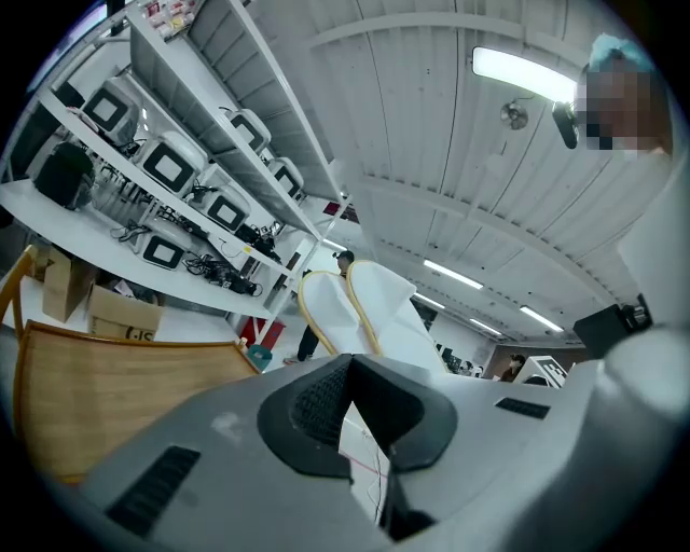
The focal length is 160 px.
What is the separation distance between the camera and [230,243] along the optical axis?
0.790 m

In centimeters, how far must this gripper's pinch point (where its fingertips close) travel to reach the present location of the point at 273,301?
474.3

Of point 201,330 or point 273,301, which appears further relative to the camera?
point 273,301

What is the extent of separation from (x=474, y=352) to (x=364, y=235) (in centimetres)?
534.2

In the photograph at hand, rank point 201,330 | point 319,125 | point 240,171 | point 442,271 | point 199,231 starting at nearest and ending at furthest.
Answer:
1. point 240,171
2. point 201,330
3. point 319,125
4. point 442,271
5. point 199,231

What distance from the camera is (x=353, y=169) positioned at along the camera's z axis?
2.142 metres

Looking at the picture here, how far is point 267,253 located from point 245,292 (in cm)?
47.8

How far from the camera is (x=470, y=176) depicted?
1.424 metres

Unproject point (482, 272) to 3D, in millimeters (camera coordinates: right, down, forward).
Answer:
(2639, -67, 2712)

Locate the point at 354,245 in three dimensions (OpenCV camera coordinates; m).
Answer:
(0.165, -0.983, 5.217)

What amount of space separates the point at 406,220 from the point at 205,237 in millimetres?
5397

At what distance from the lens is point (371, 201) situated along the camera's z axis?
2898mm

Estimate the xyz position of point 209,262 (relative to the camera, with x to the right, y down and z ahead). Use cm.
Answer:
(-110.9, -10.4, 106.8)

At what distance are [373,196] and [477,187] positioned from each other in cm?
168.9

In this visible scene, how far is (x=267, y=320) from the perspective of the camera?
1.332 meters

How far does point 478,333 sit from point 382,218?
16.816 ft

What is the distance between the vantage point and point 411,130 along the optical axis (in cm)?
135.1

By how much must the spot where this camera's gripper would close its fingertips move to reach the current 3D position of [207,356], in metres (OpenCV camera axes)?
(-0.443, 0.195, 0.269)

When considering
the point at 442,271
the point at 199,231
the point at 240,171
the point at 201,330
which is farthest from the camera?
the point at 199,231

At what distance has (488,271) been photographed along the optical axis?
2.553 m

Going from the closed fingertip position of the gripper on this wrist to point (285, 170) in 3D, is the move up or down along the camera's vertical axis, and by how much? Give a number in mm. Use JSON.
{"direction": "up", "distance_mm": 777}

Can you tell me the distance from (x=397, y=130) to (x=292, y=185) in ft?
4.581

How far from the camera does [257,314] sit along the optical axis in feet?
3.936

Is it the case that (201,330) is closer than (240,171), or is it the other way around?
(240,171)

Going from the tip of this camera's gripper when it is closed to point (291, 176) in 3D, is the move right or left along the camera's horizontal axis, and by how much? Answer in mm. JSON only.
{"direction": "left", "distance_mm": 421}

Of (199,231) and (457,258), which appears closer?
(457,258)

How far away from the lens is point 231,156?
30.40 inches
